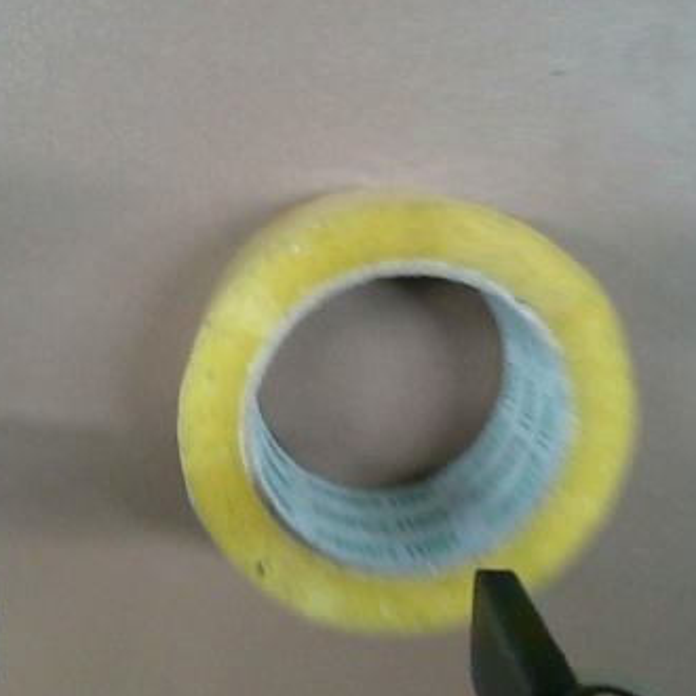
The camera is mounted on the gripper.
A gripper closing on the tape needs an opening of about 4 inches.
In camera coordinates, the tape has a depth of 8 inches.
